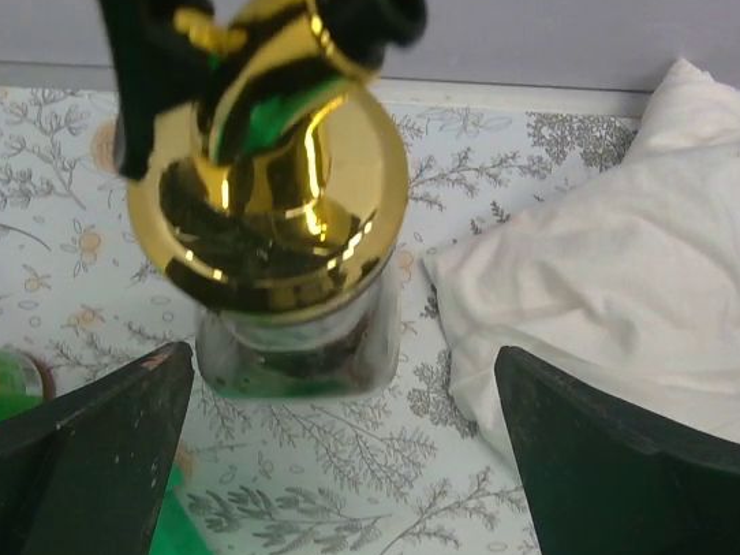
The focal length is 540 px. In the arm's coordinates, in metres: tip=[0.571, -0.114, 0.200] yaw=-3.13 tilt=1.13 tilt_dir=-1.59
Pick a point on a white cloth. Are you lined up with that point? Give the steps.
White cloth: at (649, 282)
Where the gripper would land if lowered straight down: (324, 397)
Offset right in the image ~ 0.160 m
Offset up in the image ~ 0.054 m
Image right, in the arm's axes = (cos(yaw), sin(yaw)) = (cos(-3.13), sin(-3.13)) = (-1.000, -0.012)
Image up, in the arm's axes = (-sin(yaw), cos(yaw)) = (0.012, -1.000)
Move = offset right * image right + offset up * image up = 0.160 * (-1.000, -0.012) + 0.054 * (0.012, -1.000) = (-0.159, -0.056) m
Target = tip + move = (0.571, -0.114) + (-0.159, -0.056) = (0.412, -0.170) m
Distance to move = sqrt((-0.159)**2 + (-0.056)**2) = 0.169 m
Lined up (within 0.02 m)? 0.169 >= 0.02, so no
